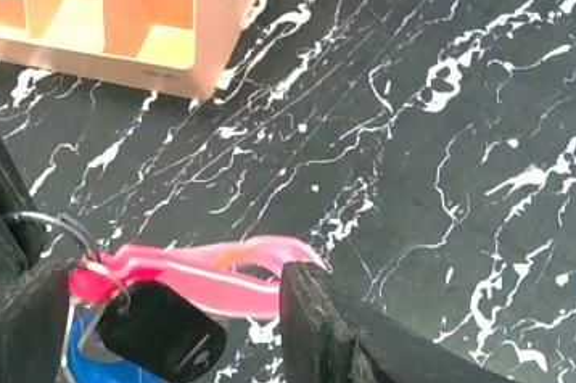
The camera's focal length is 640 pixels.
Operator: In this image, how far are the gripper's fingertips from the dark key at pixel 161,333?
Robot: Looks like 0.7 inches.
